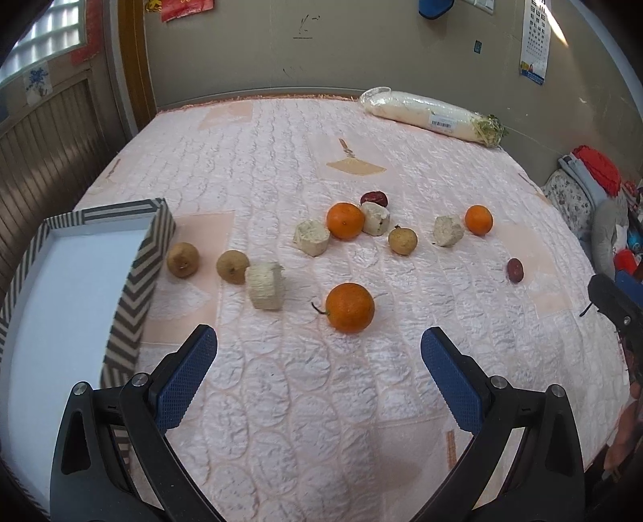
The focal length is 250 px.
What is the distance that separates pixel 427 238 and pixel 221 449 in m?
0.247

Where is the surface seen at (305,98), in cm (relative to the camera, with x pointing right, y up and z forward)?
(-2.9, 37.7, 47.9)

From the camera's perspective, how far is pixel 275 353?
15.2cm

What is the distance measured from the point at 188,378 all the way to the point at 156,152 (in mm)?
396

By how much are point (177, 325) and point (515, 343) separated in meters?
0.280

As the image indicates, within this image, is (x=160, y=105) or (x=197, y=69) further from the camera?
(x=160, y=105)

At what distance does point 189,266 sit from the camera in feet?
0.575

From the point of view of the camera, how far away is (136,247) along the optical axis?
7.68 inches

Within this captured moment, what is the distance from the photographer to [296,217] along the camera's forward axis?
231mm

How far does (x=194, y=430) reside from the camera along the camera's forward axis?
0.375ft

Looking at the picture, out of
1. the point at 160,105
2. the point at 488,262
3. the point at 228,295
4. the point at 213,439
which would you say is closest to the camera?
the point at 213,439

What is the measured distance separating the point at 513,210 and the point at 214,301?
402 millimetres

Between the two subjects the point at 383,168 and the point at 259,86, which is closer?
the point at 383,168

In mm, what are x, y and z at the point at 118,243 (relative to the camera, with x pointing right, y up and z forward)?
(-208, 20, 197)

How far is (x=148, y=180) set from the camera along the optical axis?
0.268 meters

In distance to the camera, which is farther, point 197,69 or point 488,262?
point 197,69

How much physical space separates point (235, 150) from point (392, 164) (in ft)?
0.728

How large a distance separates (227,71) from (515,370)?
0.855m

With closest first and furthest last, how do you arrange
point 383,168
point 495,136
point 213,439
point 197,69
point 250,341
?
point 213,439 → point 250,341 → point 383,168 → point 495,136 → point 197,69

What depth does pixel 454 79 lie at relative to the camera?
561mm

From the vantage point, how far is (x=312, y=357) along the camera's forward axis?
0.500 feet

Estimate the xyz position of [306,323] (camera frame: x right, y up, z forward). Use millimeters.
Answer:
(-8, -42, 168)

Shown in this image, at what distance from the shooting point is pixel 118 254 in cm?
18.8
